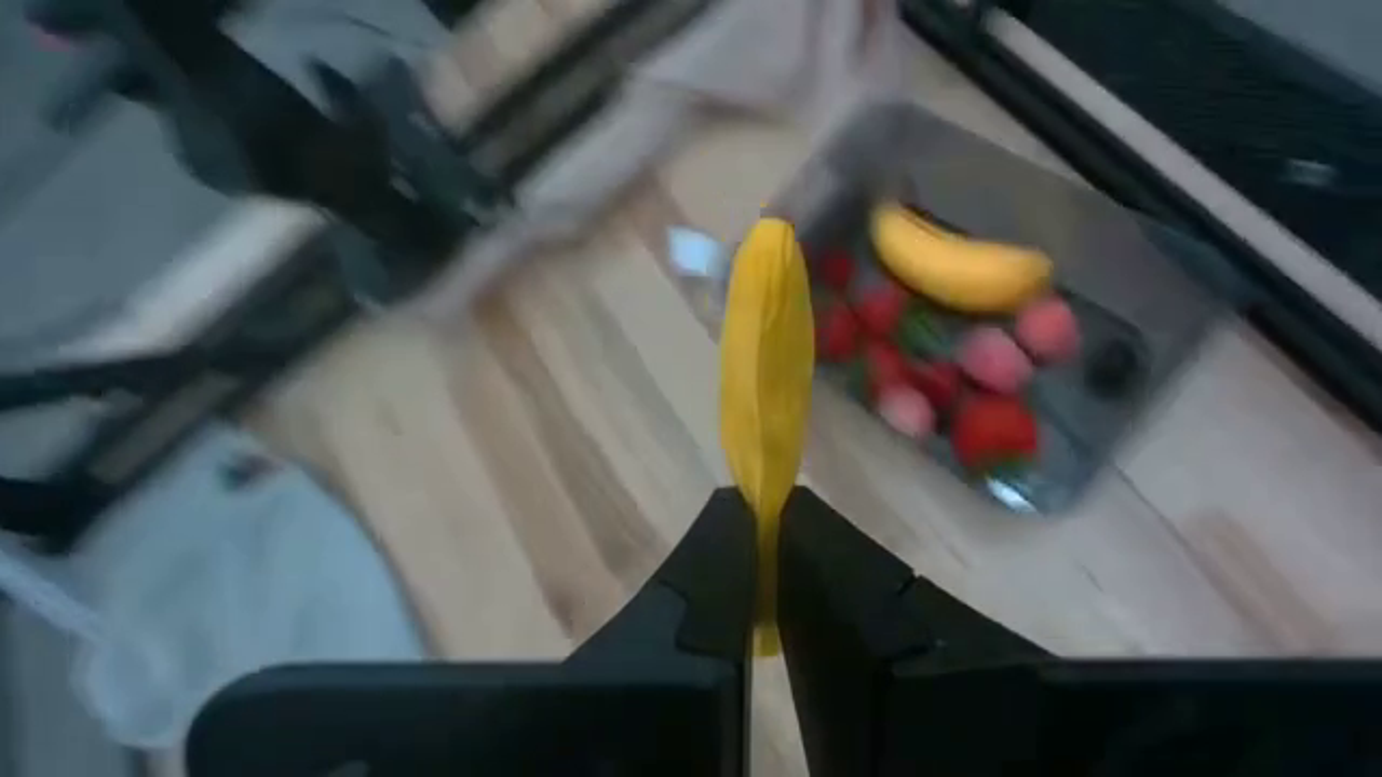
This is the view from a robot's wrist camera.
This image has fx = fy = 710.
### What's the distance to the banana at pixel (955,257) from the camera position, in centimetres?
Approximately 37.3 cm

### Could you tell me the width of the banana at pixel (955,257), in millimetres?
Approximately 39 mm

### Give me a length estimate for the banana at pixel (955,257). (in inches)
Approximately 3.7 in

